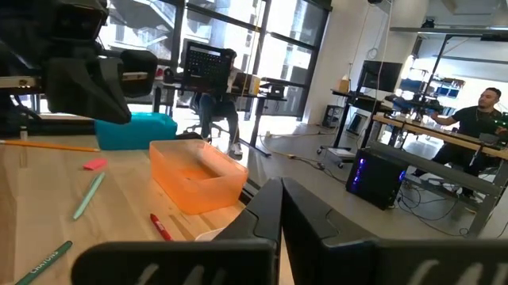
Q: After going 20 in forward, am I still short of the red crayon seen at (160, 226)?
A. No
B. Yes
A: A
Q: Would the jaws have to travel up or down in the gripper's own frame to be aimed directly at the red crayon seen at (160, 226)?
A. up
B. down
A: B
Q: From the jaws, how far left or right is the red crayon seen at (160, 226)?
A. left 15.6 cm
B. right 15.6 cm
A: A
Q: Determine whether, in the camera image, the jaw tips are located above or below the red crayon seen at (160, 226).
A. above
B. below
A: A
